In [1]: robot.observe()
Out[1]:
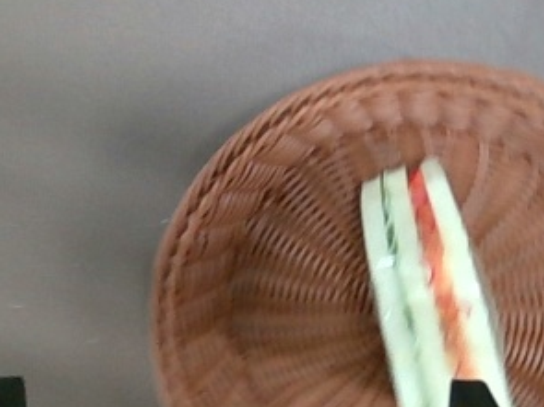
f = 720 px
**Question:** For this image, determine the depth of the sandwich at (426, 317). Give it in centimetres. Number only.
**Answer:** 34.3

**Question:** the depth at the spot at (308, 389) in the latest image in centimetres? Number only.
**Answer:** 44.3

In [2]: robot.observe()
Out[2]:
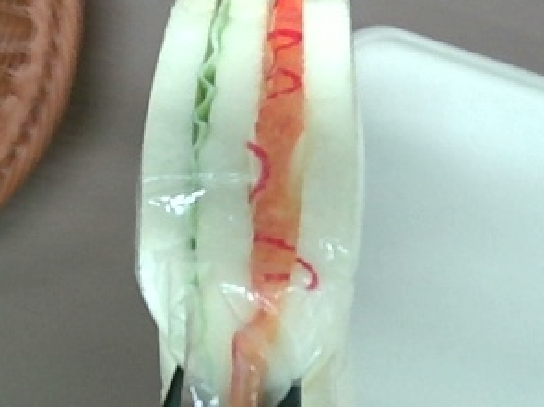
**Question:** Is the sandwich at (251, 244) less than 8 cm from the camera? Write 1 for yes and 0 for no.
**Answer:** 0

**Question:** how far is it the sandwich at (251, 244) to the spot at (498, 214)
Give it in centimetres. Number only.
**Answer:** 28.2

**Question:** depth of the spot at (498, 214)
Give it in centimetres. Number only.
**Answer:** 40.1

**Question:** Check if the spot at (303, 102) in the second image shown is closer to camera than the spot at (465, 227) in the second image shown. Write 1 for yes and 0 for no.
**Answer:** 1

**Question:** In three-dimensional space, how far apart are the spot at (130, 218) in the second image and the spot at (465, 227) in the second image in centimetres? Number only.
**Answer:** 19.1

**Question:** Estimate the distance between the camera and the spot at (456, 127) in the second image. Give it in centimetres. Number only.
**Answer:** 38.8

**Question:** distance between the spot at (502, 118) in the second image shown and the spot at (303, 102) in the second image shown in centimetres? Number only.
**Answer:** 25.3

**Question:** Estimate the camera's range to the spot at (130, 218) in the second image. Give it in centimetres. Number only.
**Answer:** 41.0

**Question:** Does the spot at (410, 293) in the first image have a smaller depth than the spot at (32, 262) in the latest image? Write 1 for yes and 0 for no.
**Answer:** 1

